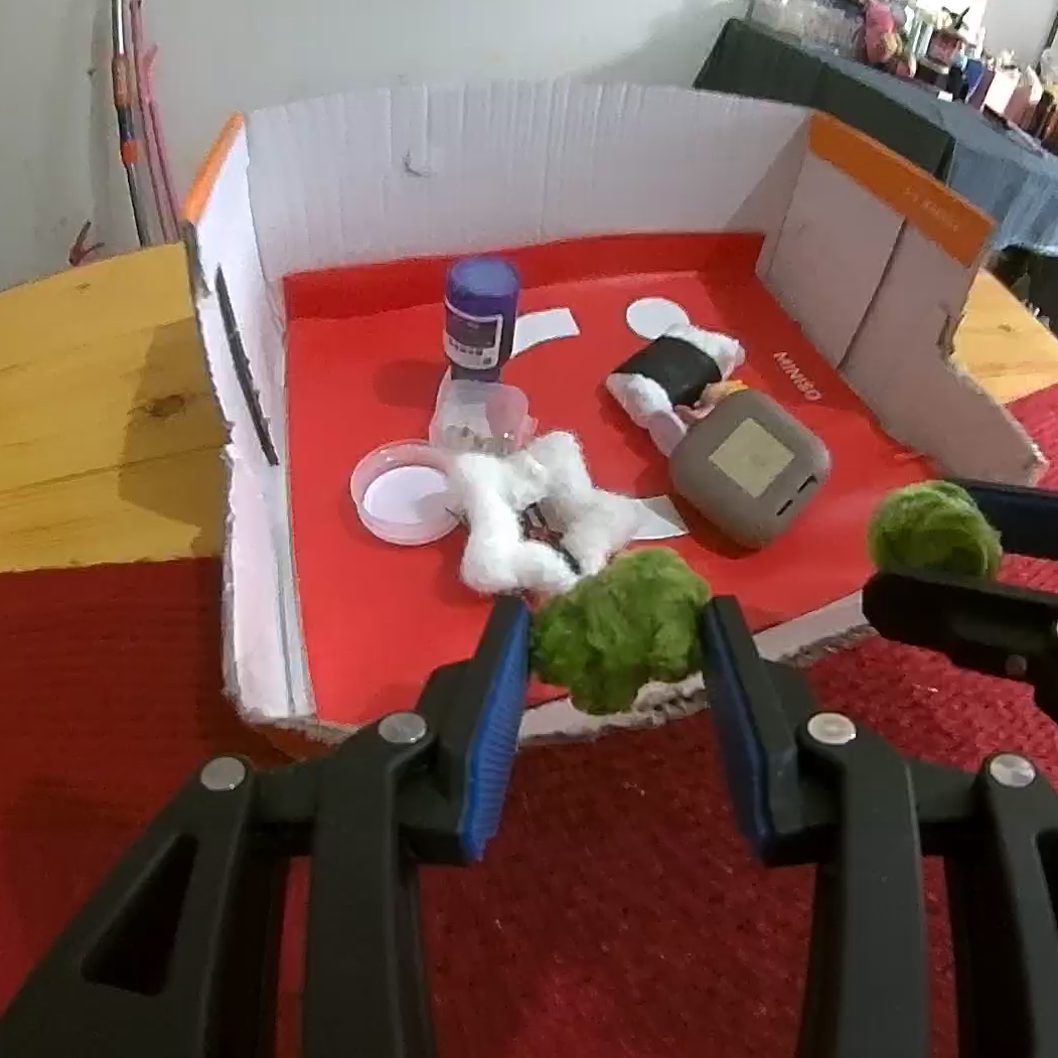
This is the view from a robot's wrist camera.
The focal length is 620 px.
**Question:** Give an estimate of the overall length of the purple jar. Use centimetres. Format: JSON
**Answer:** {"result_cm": 4.6}

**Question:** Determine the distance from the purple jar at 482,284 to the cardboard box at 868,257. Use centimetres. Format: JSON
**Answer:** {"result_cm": 18.5}

